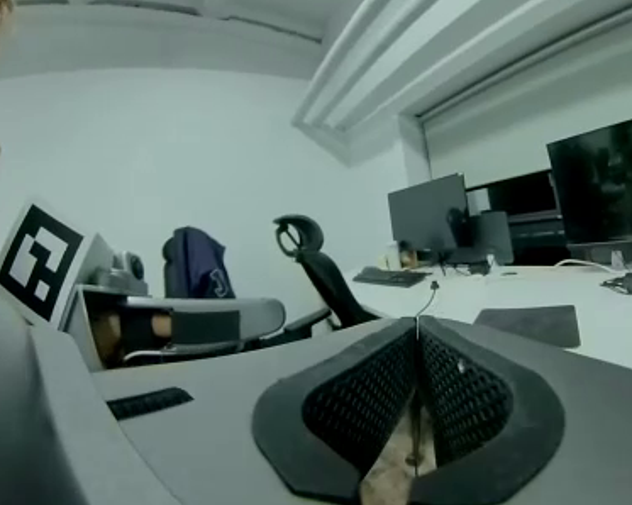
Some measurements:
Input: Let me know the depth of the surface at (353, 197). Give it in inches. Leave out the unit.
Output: 86.2
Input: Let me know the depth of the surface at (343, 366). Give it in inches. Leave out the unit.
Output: 3.2
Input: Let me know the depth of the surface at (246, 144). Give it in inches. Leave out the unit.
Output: 77.8
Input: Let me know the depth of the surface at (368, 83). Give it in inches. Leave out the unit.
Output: 56.5
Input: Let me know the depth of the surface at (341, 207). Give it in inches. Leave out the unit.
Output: 85.3
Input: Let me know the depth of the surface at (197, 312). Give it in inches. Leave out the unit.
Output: 5.8
